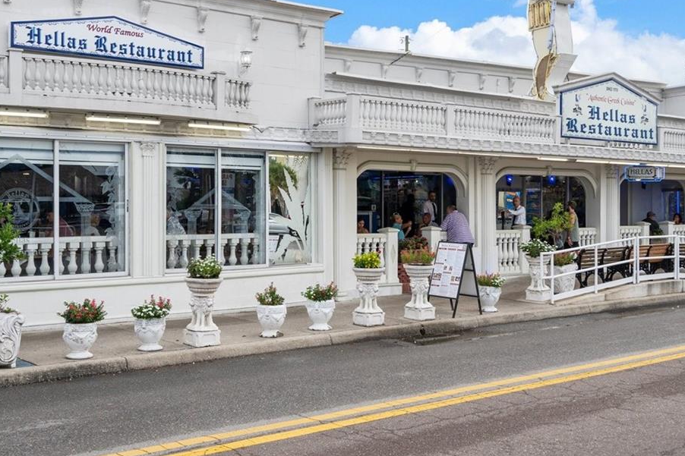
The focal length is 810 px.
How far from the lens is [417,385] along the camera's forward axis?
891 centimetres

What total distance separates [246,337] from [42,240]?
383cm

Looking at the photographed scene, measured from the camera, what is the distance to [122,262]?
1386cm

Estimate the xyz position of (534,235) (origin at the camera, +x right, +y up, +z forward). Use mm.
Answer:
(3995, -151, 17045)

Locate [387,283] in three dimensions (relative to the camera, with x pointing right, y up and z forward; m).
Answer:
(0.97, -1.19, 17.51)

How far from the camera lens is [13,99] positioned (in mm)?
12048

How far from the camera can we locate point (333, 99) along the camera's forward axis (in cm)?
1583

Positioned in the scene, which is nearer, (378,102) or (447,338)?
(447,338)

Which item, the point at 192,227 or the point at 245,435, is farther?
the point at 192,227

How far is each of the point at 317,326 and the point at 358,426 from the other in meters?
5.66

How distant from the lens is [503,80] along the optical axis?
2255cm

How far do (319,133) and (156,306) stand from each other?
610 cm

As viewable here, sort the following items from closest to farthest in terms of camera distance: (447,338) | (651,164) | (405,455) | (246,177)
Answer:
1. (405,455)
2. (447,338)
3. (246,177)
4. (651,164)

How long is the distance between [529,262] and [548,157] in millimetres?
3835

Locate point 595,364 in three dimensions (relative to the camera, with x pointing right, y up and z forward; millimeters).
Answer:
(3045, -1647, 9934)

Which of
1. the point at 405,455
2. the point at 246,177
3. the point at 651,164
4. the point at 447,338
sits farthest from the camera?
the point at 651,164

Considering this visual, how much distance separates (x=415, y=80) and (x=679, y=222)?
10959 millimetres

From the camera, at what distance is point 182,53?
14.4 metres

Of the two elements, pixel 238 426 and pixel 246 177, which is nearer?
pixel 238 426

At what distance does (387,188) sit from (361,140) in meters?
3.92

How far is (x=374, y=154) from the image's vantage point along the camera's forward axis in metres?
17.1

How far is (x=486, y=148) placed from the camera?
59.2ft

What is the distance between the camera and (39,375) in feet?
31.2
